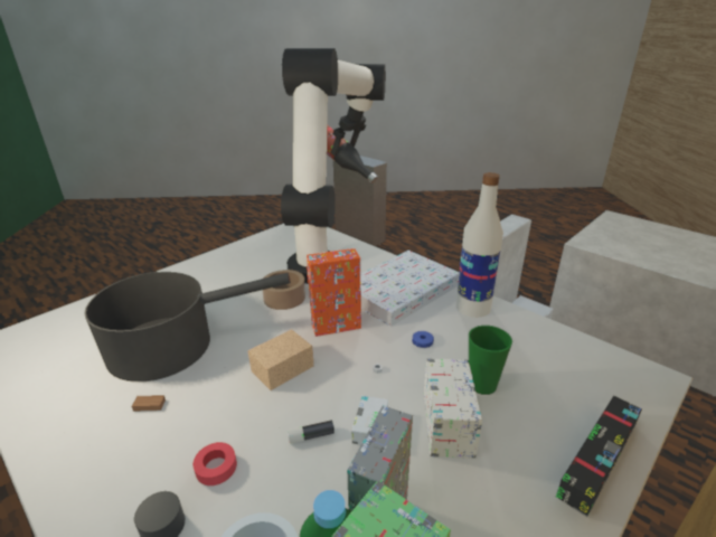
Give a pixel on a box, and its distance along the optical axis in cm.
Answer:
(335, 291), 87.4 cm

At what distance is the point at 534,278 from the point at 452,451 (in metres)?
2.27

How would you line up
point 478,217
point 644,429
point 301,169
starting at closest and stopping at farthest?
point 644,429 → point 478,217 → point 301,169

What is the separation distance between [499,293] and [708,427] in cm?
92.3

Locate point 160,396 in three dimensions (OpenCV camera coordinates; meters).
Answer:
(-0.332, 0.215, 0.760)

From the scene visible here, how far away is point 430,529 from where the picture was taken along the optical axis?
37.5 centimetres

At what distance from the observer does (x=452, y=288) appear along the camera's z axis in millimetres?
1063

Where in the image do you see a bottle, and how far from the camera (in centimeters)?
[480, 253], 89.3 centimeters

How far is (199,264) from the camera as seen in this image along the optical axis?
118.4 centimetres

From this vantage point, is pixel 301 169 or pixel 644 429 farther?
pixel 301 169

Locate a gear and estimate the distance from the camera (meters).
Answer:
(423, 339), 0.885 meters

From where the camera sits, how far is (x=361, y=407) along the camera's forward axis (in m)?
0.71

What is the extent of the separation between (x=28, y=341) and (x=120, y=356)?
0.943 ft

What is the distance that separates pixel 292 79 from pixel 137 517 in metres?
0.84

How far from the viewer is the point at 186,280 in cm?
91.5

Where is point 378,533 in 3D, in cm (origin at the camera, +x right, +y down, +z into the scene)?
(1.7, 21.8, 37.3)

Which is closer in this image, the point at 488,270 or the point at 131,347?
the point at 131,347

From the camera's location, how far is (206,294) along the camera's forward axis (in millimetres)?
843

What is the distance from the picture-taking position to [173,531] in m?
0.56

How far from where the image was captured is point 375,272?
1.07m
